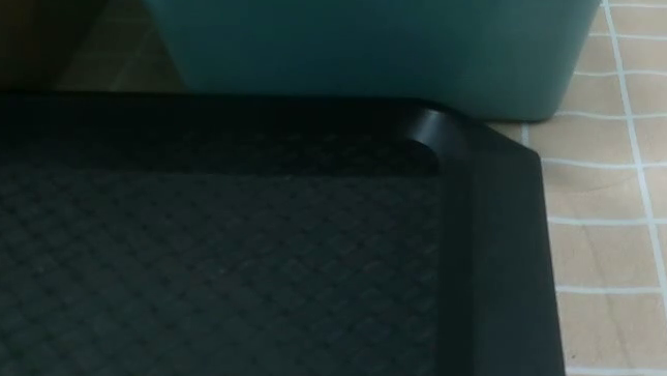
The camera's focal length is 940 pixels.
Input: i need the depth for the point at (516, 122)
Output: About 41.4 cm
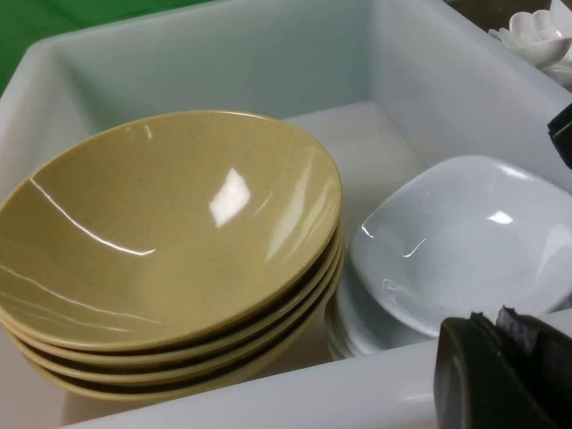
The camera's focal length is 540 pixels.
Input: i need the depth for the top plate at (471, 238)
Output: About 33.7 cm
